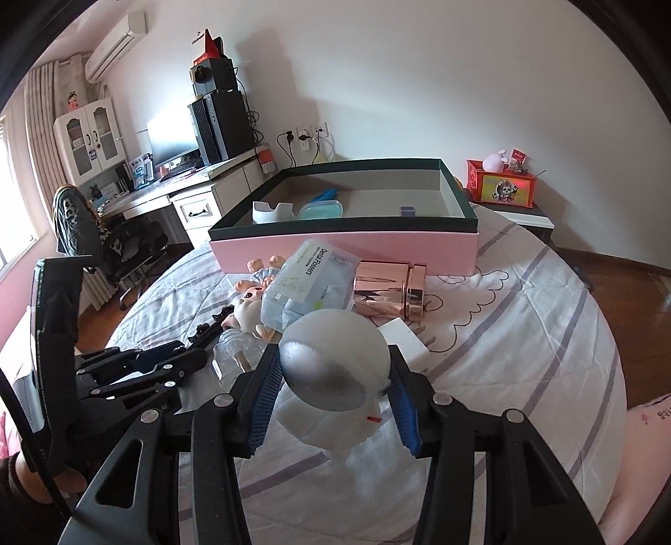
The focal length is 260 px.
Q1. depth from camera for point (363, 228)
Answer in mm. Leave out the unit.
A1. 219

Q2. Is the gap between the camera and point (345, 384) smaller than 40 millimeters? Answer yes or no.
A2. no

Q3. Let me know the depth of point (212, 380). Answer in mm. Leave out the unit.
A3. 176

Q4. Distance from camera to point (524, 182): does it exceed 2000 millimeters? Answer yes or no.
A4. no

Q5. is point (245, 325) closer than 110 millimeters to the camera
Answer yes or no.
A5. no

